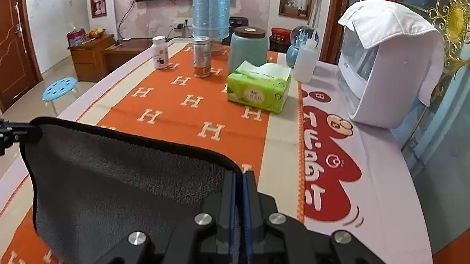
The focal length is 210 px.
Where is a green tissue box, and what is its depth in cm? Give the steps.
Location: (263, 86)
Edge pixels: (229, 75), (287, 91)
Span in the image = √((287 − 229)² + (91 − 75)²) = 60 px
True span ≈ 13.6 cm
Depth = focal length × true span / span in the image = 210 × 13.6 / 60 = 47.6 cm
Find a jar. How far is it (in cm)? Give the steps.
Location: (249, 44)
Edge pixels: (230, 49), (267, 52)
Span in the image = √((267 − 230)² + (52 − 49)²) = 37 px
True span ≈ 10.2 cm
Depth = focal length × true span / span in the image = 210 × 10.2 / 37 = 57.9 cm
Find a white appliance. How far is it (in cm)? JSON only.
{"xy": [392, 52], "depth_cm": 32.6}
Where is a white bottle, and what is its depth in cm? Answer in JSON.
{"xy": [307, 56], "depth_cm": 57.8}
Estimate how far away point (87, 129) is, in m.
0.173
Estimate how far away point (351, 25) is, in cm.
42.7
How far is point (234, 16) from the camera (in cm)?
191.9
